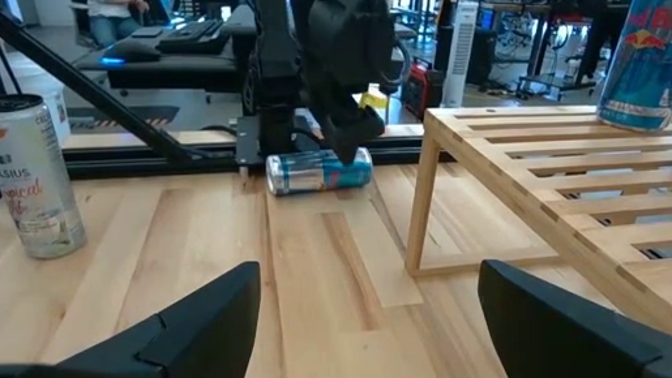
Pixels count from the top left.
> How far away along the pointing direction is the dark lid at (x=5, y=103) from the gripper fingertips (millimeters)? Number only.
285
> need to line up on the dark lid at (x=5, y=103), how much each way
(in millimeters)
left by 306, then up by 8
